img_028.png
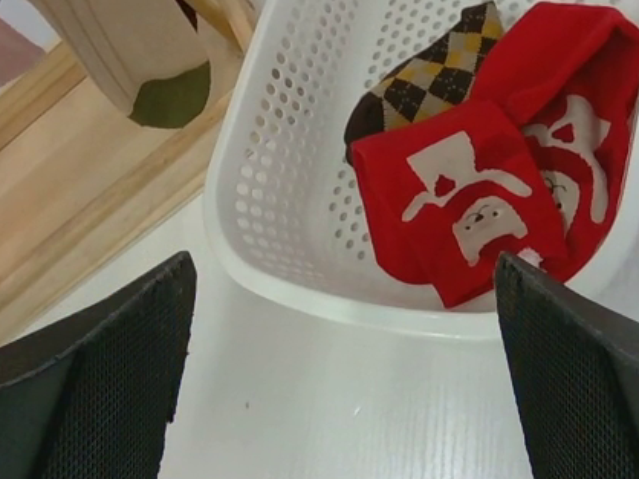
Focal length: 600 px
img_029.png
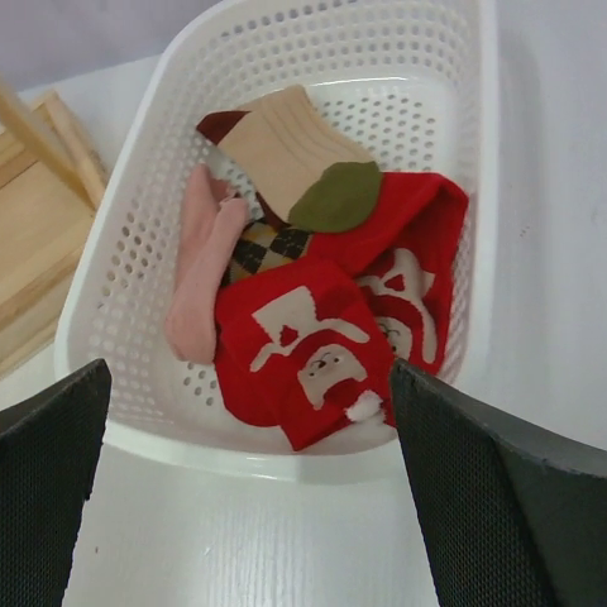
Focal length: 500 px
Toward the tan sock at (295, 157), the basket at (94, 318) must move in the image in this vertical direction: up.
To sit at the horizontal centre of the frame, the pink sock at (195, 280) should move right.
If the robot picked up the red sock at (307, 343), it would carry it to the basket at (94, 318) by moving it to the left in the frame.
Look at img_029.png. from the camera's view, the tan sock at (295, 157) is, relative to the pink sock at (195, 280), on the right.
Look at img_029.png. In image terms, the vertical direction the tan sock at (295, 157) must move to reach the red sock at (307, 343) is down.
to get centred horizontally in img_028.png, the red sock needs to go left.
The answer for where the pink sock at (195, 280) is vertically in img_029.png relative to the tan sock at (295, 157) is down.
